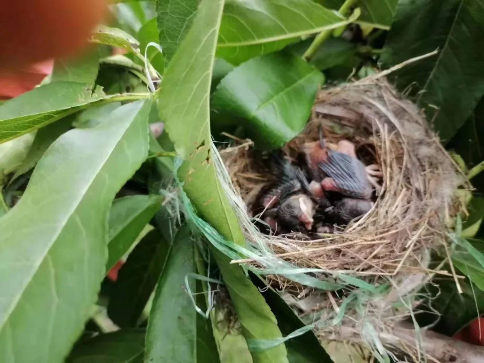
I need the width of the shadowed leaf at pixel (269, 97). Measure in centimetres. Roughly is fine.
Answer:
4
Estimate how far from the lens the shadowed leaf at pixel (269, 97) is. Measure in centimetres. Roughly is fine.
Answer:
26
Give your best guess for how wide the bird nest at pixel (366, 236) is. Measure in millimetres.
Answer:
97
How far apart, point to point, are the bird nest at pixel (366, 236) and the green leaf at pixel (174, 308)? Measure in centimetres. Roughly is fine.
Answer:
9
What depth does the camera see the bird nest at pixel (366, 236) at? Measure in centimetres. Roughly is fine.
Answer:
27
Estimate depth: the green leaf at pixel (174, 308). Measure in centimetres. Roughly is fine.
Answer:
24
